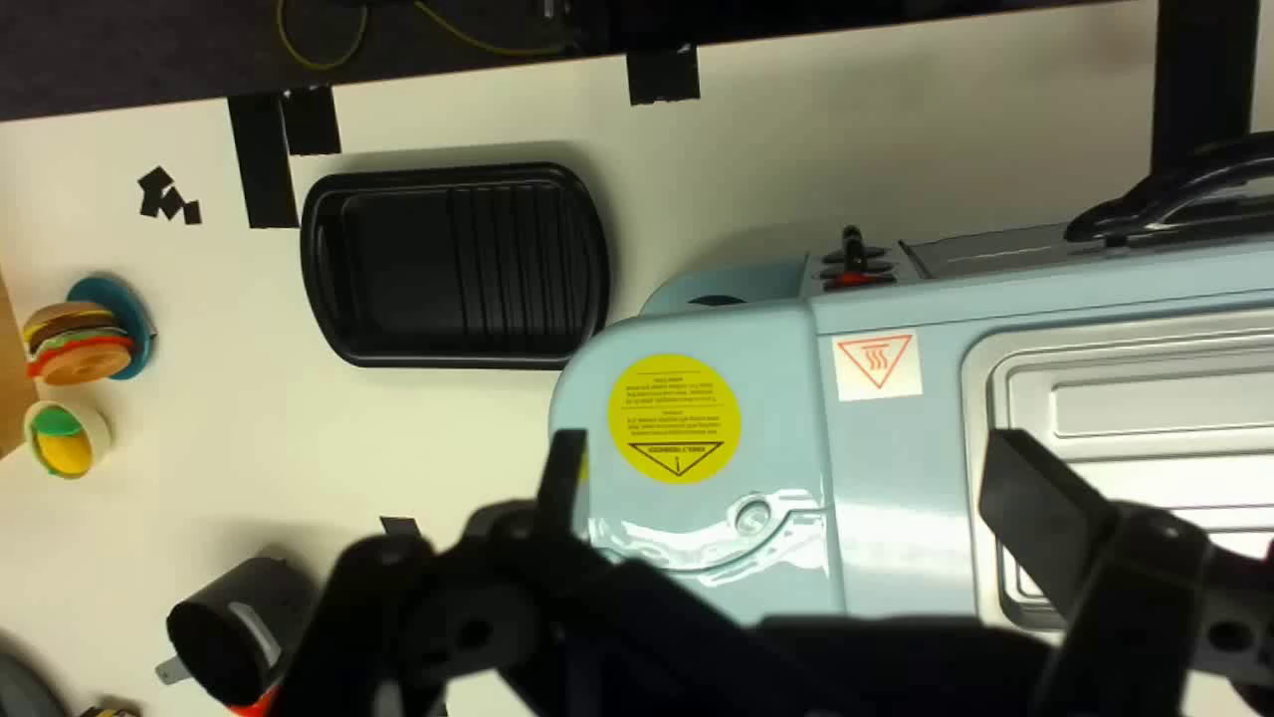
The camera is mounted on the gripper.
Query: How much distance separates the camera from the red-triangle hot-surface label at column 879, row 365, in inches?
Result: About 12.7 inches.
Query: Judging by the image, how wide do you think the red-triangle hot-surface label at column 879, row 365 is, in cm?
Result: About 3.6 centimetres.
